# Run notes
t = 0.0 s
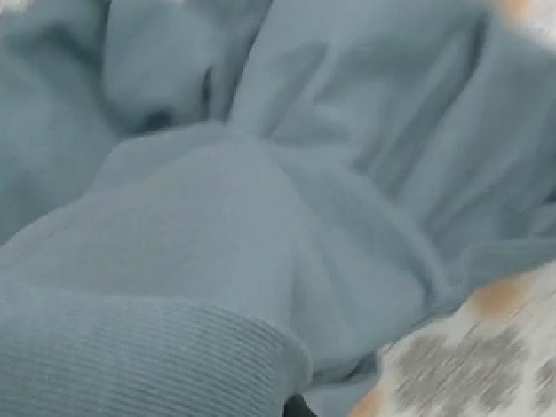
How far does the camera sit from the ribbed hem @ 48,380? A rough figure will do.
7 centimetres
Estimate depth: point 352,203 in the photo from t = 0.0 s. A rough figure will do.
25 centimetres
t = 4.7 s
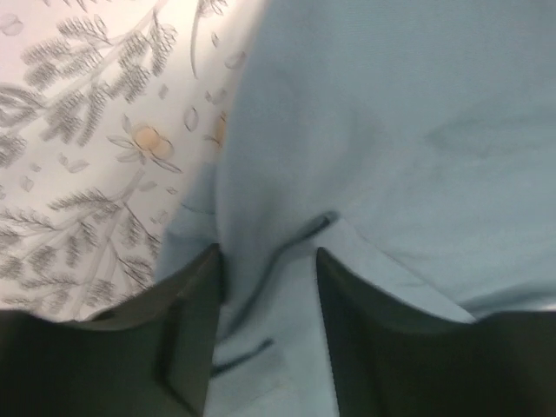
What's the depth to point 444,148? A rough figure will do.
16 centimetres
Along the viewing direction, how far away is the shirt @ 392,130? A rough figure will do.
15 centimetres
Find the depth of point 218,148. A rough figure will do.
15 centimetres
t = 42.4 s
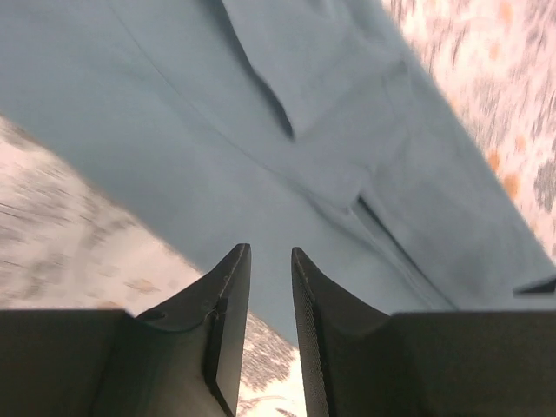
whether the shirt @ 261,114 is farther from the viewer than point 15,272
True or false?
True
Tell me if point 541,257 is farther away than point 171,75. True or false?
True
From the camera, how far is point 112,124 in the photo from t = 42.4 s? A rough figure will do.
21 centimetres
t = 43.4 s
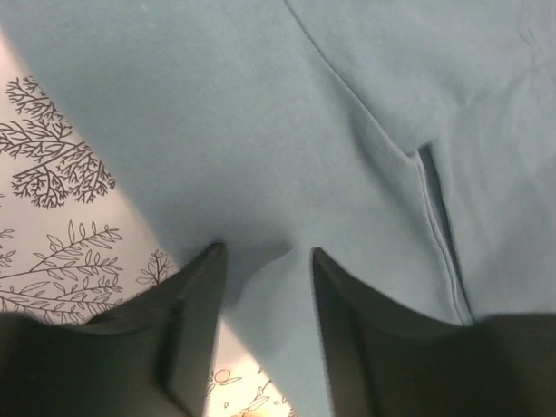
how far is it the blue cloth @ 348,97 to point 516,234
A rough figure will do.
16 centimetres
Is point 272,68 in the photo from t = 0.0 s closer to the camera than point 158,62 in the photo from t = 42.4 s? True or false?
False
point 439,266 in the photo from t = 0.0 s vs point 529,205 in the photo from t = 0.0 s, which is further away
Point 529,205 in the photo from t = 0.0 s
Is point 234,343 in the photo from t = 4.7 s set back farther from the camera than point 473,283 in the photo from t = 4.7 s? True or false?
False
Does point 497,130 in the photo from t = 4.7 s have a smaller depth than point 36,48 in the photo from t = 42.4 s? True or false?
True
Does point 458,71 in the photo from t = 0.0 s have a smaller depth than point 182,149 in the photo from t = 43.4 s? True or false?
False
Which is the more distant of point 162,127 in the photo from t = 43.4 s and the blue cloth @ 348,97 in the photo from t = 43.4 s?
The blue cloth @ 348,97 in the photo from t = 43.4 s
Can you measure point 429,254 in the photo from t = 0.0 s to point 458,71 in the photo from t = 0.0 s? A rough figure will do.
8 centimetres
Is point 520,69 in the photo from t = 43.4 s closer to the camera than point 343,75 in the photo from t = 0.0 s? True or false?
True
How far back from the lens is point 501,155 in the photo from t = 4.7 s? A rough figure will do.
17 centimetres
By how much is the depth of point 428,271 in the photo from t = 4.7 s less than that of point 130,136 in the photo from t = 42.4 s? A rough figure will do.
4 centimetres
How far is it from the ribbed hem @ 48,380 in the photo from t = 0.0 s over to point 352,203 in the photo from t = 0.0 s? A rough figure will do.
19 centimetres
